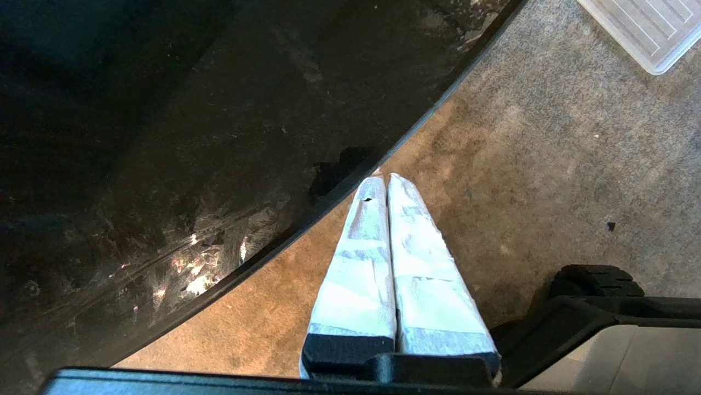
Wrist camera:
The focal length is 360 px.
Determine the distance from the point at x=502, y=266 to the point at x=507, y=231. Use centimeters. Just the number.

5.7

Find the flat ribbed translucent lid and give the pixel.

x=645, y=27

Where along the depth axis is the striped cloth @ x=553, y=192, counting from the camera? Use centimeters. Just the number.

Not visible

